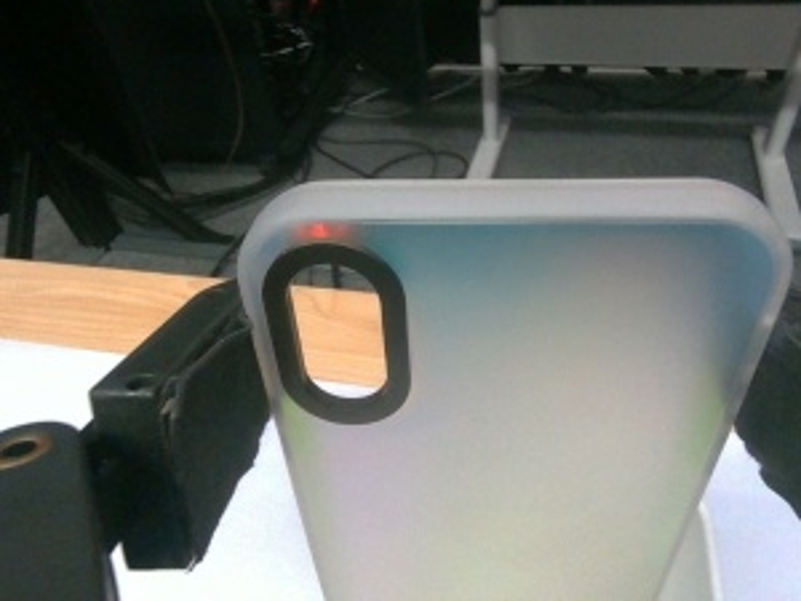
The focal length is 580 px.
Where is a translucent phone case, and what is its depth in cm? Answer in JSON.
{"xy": [527, 402], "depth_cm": 8.2}
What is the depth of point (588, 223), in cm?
6.7
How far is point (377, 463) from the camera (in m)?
0.09
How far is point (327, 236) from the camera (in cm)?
6.9
